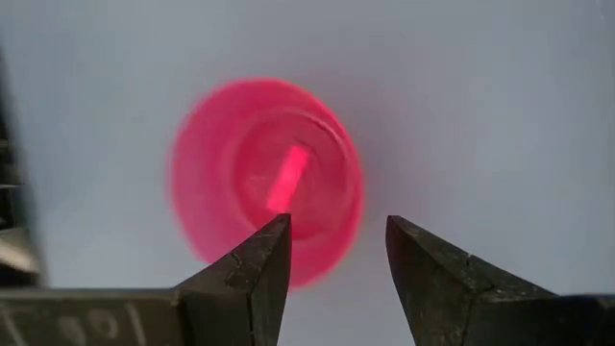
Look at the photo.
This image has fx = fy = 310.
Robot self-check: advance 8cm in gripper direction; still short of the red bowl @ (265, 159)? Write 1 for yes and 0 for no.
1
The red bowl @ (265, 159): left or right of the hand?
left
